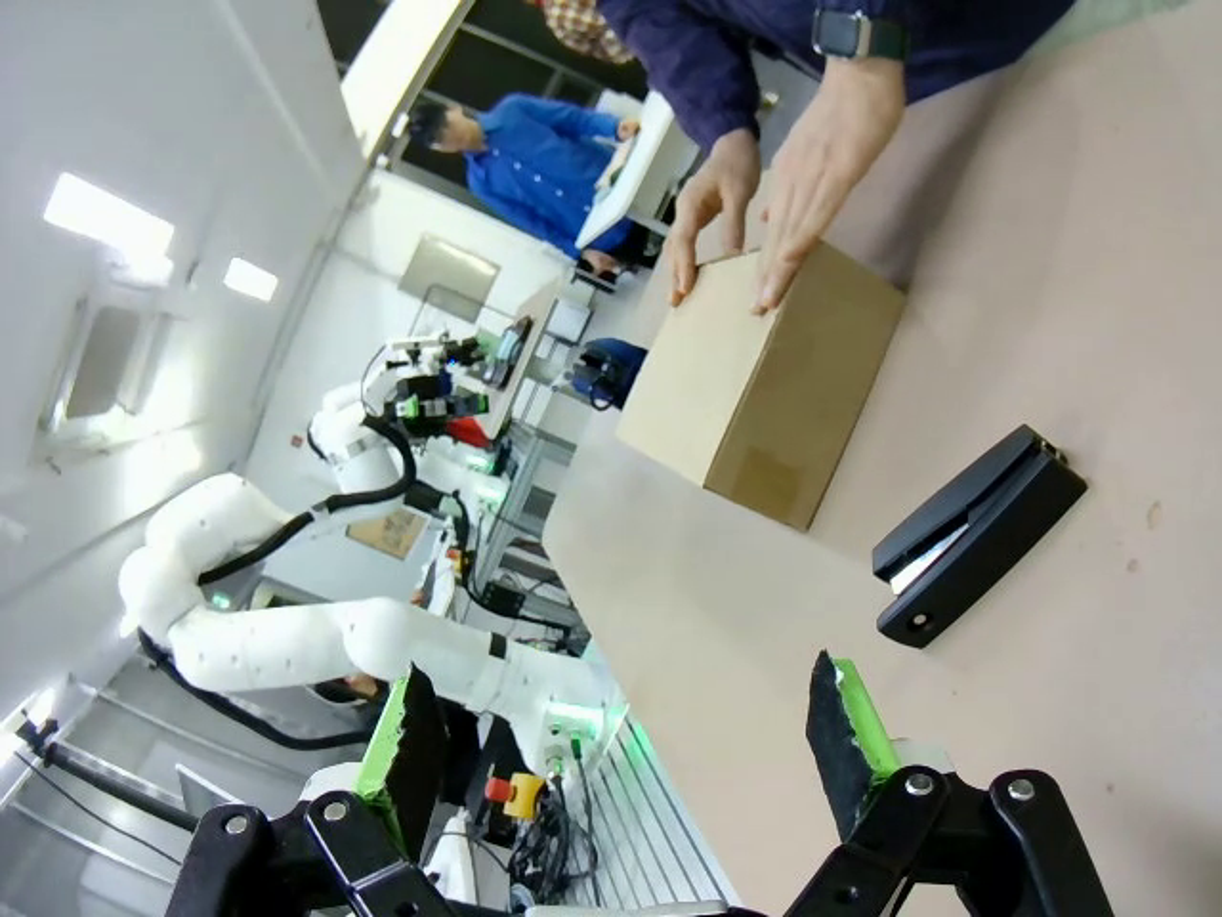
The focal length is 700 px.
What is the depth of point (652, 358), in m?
0.63
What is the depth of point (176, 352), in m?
3.33
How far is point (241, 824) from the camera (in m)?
0.09
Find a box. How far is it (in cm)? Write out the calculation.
Position in the image: (764, 383)
Edges: (706, 488), (819, 246)
Size in the image = √((819 − 706)² + (488 − 246)²) = 267 px
Real size ≈ 17.7 cm
Distance = focal length × real size / size in the image = 700 × 17.7 / 267 = 46.4 cm
